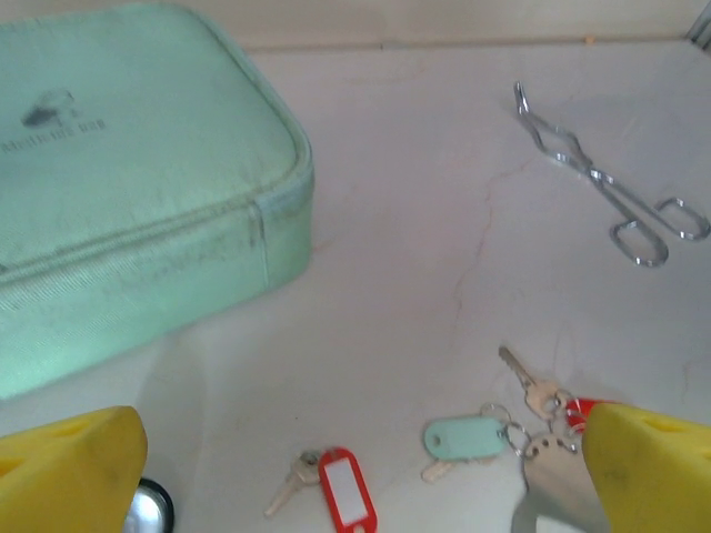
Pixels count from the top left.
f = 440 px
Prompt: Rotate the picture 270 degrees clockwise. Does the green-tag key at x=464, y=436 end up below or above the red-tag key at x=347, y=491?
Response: Above.

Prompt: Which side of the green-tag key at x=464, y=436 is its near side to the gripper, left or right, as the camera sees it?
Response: Left.

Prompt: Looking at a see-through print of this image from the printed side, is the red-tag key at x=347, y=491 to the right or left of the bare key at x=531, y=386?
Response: Left.

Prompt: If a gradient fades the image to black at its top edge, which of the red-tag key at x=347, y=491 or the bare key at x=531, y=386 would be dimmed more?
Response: The bare key.

